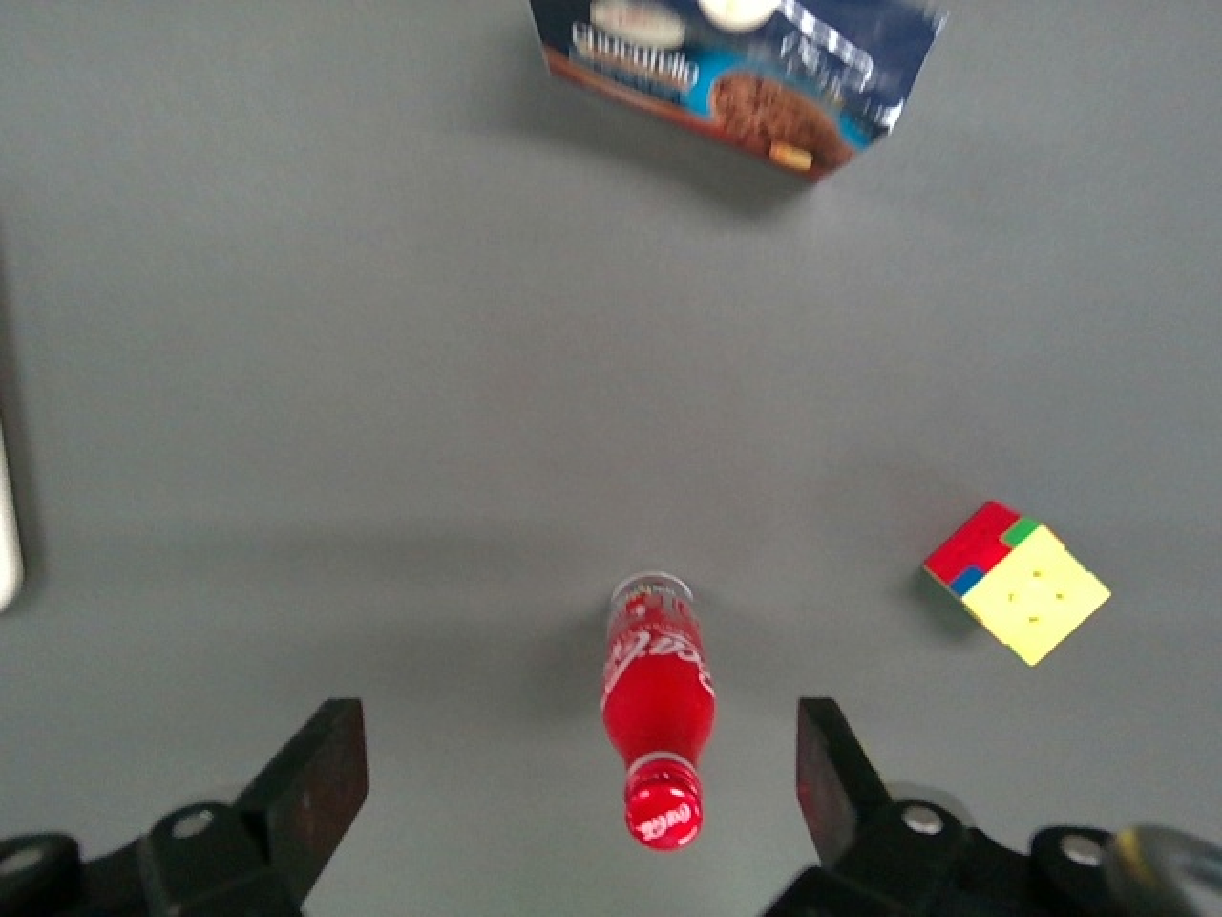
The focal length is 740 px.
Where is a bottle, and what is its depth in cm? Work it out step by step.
Location: (659, 705)
Opposite edges: (602, 711), (715, 711)
Apparent size = 715 - 602 = 113 px
Real size ≈ 5.0 cm
Distance = focal length · real size / apparent size = 740 · 5.0 / 113 = 32.7 cm
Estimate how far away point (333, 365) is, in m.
0.41
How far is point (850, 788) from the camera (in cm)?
10.5
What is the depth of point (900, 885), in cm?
8.3
